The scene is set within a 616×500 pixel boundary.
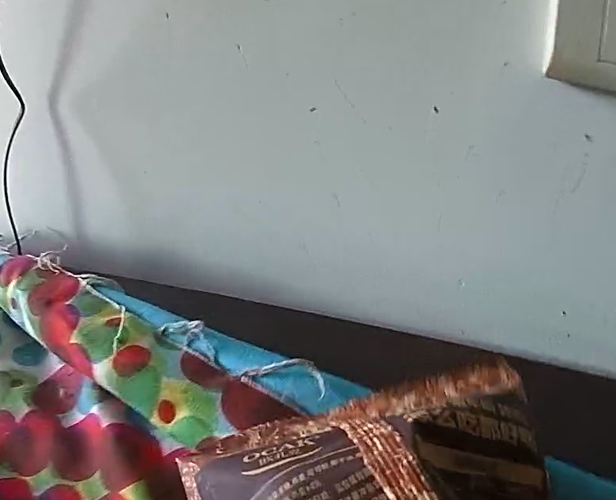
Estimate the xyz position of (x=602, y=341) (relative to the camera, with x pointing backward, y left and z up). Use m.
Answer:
(-0.174, -0.123, -0.035)

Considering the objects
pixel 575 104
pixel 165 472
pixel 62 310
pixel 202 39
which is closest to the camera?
pixel 575 104

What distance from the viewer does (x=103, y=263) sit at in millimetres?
312

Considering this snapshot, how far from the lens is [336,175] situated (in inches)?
7.88

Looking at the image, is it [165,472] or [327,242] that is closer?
[165,472]

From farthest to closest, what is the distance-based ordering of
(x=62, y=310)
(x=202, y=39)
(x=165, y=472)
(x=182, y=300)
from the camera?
(x=182, y=300) → (x=62, y=310) → (x=202, y=39) → (x=165, y=472)

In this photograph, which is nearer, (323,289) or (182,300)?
(323,289)

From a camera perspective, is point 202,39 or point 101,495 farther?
point 202,39

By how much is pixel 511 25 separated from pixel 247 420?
0.529ft

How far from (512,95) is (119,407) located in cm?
19.2

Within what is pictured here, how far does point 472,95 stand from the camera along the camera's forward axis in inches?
6.20

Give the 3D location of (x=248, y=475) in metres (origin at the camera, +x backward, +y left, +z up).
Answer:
(-0.111, 0.017, -0.054)

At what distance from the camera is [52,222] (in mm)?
321

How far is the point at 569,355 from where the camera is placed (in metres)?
0.185

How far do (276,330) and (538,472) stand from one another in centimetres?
15.1

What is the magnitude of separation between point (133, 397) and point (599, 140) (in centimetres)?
19.8

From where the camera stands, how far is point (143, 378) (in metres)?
0.185

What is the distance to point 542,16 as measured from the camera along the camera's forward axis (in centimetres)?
13.1

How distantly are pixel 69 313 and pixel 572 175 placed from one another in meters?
0.227

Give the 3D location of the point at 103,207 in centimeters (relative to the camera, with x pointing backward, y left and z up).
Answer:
(-28.4, 12.8, 3.2)

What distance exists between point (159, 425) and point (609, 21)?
0.210 meters

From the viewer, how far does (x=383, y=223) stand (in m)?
0.201

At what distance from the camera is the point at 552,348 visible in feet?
0.617
